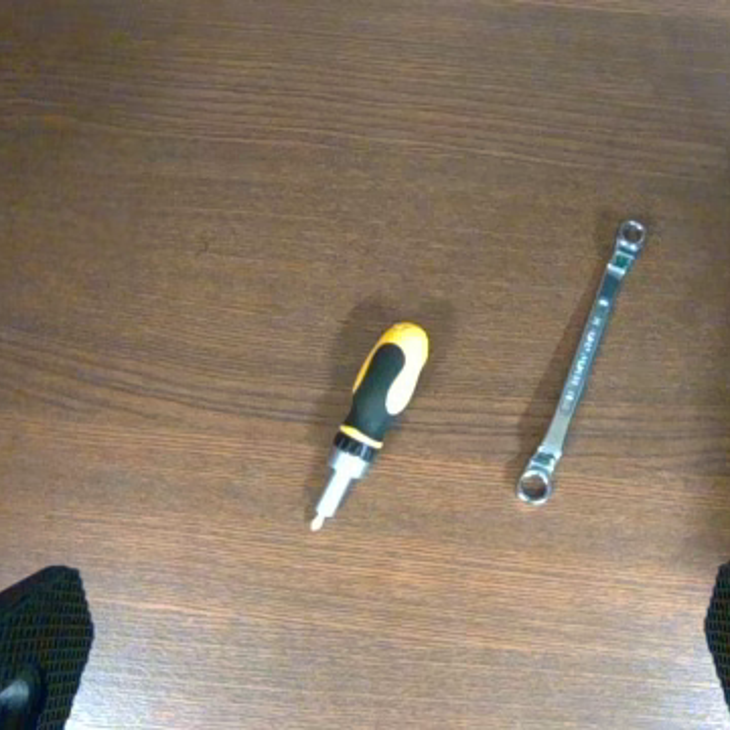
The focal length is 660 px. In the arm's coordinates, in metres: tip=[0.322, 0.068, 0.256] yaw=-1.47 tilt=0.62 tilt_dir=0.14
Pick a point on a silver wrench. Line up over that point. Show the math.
Silver wrench: at (534, 489)
Going straight down, the gripper lands at: (415, 510)
Gap right in the image ≈ 0.063 m
Gap up in the image ≈ 0.012 m
Image right, in the arm's axes = (cos(yaw), sin(yaw)) = (cos(-1.47), sin(-1.47)) = (0.101, -0.995)
Image up, in the arm's axes = (-sin(yaw), cos(yaw)) = (0.995, 0.101)
Move = gap right × image right + gap up × image up = 0.063 × (0.101, -0.995) + 0.012 × (0.995, 0.101) = (0.018, -0.061) m
New position = tip + move = (0.322, 0.068) + (0.018, -0.061) = (0.340, 0.007) m
Length of the move = √(0.018² + (-0.061)²) = 0.064 m
Lined up before the move (within 0.02 m)? 0.064 ≥ 0.02, so no
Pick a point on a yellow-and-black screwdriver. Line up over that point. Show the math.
Yellow-and-black screwdriver: at (394, 363)
Going straight down, the gripper lands at: (415, 510)
Gap right in the image ≈ -0.012 m
Gap up in the image ≈ 0.075 m
Image right, in the arm's axes = (cos(yaw), sin(yaw)) = (cos(-1.47), sin(-1.47)) = (0.101, -0.995)
Image up, in the arm's axes = (-sin(yaw), cos(yaw)) = (0.995, 0.101)
Move = gap right × image right + gap up × image up = -0.012 × (0.101, -0.995) + 0.075 × (0.995, 0.101) = (0.073, 0.020) m
New position = tip + move = (0.322, 0.068) + (0.073, 0.020) = (0.395, 0.088) m
Length of the move = √(0.073² + 0.020²) = 0.076 m
Lined up before the move (within 0.02 m)? 0.076 ≥ 0.02, so no
